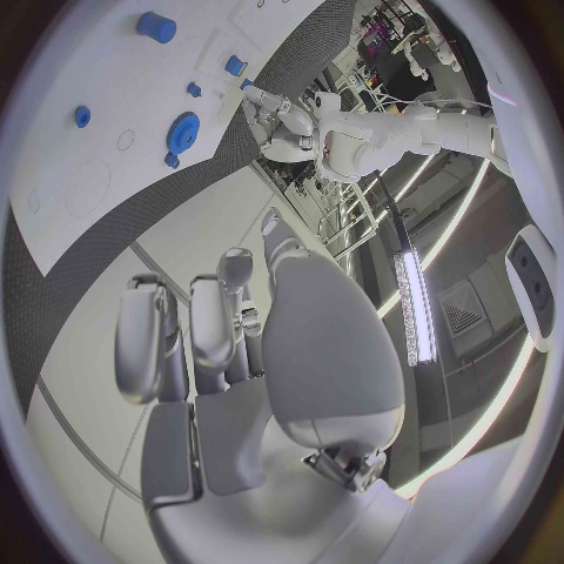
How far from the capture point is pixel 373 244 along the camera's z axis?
7.652 feet

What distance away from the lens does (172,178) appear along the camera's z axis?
0.843 feet

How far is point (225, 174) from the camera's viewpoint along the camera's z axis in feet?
1.749

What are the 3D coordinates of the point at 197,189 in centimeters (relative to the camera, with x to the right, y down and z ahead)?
(-23.8, -22.3, 41.6)

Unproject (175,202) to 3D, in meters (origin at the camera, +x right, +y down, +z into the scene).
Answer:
(-0.261, -0.164, 0.344)

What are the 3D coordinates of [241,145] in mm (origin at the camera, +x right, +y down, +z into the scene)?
(-117, -367, 450)

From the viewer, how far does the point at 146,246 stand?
830 millimetres

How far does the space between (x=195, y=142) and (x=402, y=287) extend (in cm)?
72.4

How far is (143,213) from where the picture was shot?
0.240 meters

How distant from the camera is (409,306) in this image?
17.84 inches

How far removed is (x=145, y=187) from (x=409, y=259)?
2.651ft

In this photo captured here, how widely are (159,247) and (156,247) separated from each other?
0.017m

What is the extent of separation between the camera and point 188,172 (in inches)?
11.83

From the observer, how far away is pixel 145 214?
247 mm

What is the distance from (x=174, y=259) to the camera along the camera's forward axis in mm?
947
